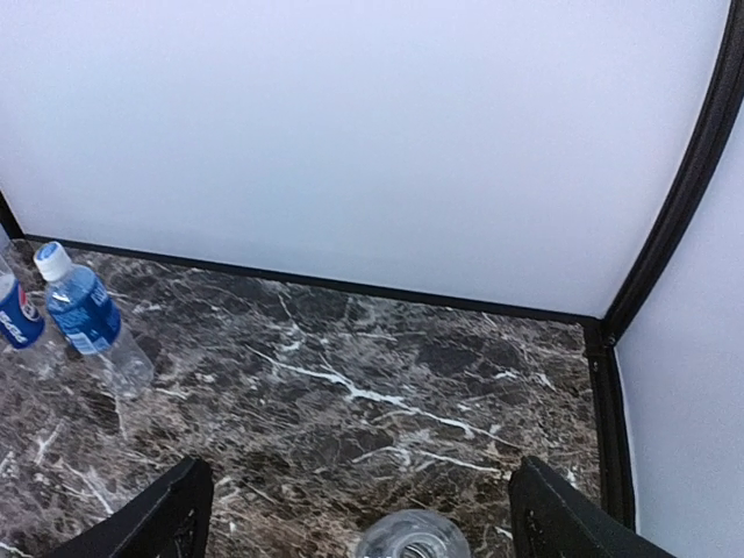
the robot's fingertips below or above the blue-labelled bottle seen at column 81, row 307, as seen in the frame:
Below
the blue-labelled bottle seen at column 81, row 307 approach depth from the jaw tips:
8.0 inches
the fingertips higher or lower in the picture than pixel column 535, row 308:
Lower
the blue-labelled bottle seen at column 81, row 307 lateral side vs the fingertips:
Left
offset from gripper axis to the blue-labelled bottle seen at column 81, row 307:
10.3 inches left; 2.7 inches down
